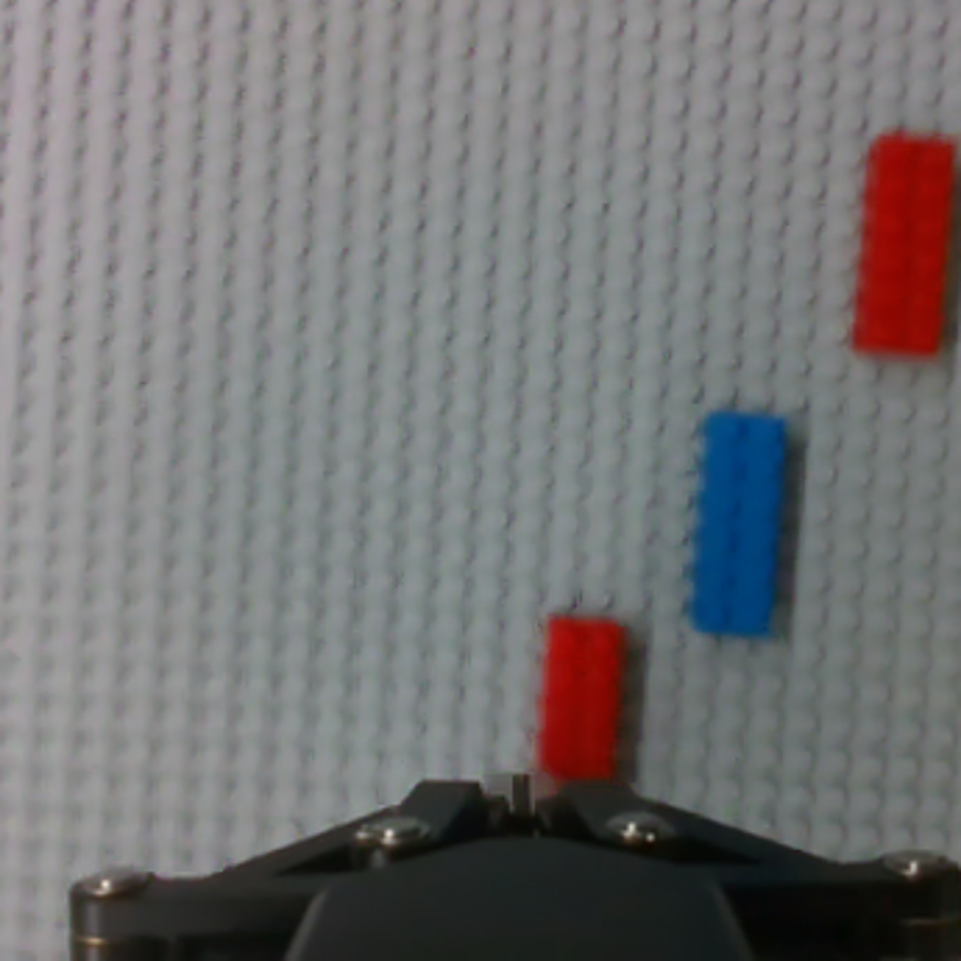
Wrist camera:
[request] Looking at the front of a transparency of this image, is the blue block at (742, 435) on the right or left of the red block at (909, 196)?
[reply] left
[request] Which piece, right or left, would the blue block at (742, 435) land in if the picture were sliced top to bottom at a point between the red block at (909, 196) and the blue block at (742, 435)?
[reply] left
